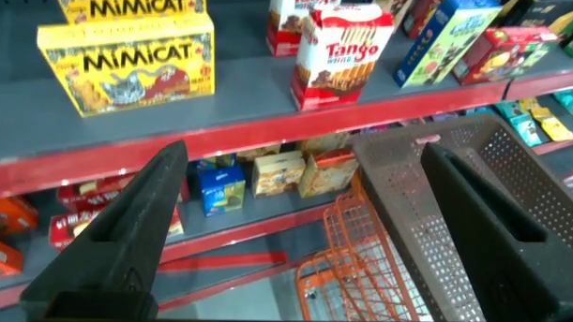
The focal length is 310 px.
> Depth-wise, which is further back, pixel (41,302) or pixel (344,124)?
It would be pixel (344,124).
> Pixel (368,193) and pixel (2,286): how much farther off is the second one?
10.1 cm farther.
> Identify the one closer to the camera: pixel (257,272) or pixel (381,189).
Pixel (381,189) is nearer.
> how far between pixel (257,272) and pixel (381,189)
It comes to 81.1 cm.
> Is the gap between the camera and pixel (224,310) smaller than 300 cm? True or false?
True
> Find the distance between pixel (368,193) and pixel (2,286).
Close to 76.3 cm.
